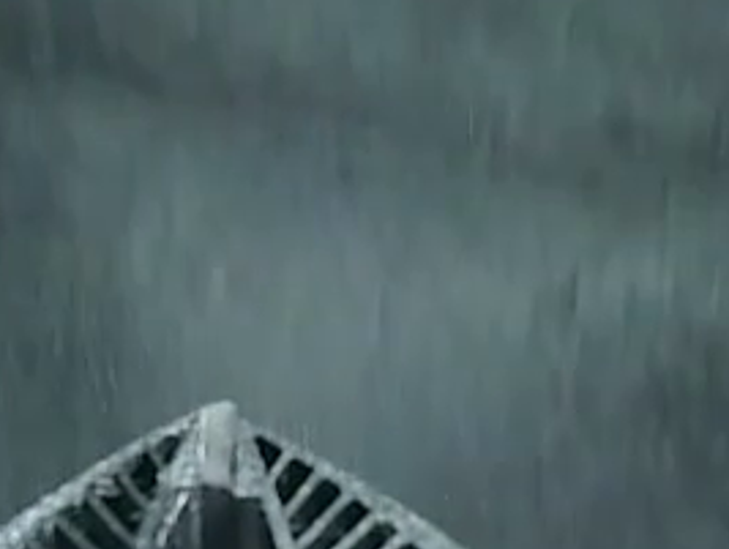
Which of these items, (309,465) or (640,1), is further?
(640,1)

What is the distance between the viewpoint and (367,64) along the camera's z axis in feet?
0.659

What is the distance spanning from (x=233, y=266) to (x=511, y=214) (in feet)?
0.143

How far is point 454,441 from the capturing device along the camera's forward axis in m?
0.175

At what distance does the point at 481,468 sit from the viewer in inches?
6.86

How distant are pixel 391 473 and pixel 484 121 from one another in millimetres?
60

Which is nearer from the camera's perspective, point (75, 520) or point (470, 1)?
point (75, 520)

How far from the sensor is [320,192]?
0.191 meters

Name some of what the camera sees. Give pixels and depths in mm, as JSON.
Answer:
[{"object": "cloth", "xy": [574, 34], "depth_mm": 206}]

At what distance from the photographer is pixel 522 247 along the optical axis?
0.189m

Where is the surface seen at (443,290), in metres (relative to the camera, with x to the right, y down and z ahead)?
(0.012, 0.002, 0.185)

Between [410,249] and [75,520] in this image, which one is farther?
[410,249]

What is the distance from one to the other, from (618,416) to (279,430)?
48 mm

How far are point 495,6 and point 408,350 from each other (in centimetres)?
6.4

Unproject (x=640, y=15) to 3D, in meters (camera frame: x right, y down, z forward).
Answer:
(0.046, -0.043, 0.208)

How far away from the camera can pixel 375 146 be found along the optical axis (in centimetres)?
19.5

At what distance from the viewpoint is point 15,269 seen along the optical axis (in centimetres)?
18.2

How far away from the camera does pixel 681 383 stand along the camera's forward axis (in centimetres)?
18.1
